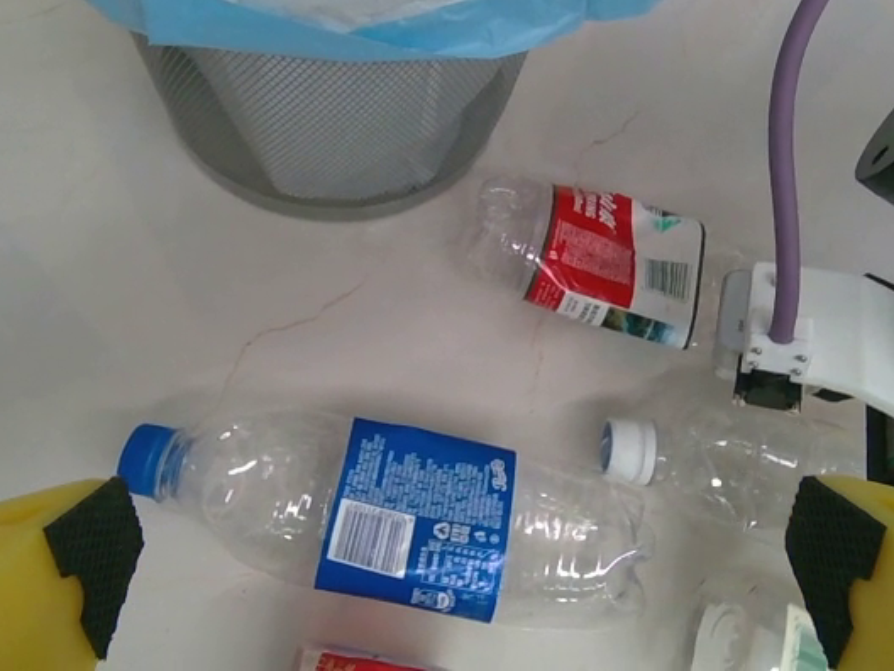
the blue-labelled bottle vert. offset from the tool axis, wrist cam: down: 14.4 cm
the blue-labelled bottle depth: 28.0 cm
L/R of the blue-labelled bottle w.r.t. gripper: left
